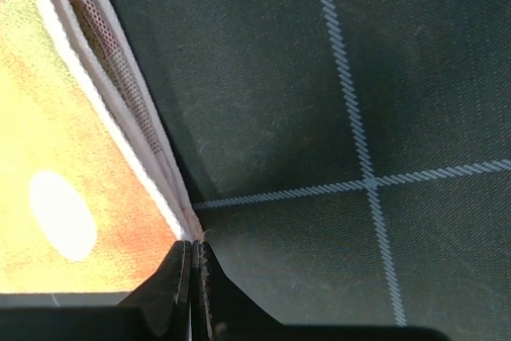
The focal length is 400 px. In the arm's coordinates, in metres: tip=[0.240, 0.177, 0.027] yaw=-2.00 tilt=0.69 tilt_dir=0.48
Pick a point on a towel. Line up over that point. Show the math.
Towel: pixel (25, 154)
Going straight down, the gripper lands at: (216, 233)
Error right in the picture ~ -0.085 m
Error up in the picture ~ 0.025 m
Picture right, in the arm's axes = (cos(yaw), sin(yaw)) = (cos(-2.00), sin(-2.00)) = (-0.416, -0.909)
Picture up, in the arm's axes = (-sin(yaw), cos(yaw)) = (0.909, -0.416)
Move = error right * picture right + error up * picture up = -0.085 * (-0.416, -0.909) + 0.025 * (0.909, -0.416) = (0.058, 0.067) m
New position = tip + move = (0.240, 0.177) + (0.058, 0.067) = (0.298, 0.244) m
Length of the move = sqrt(0.058**2 + 0.067**2) = 0.089 m
Lined up before moving (within 0.02 m)? 0.089 >= 0.02, so no
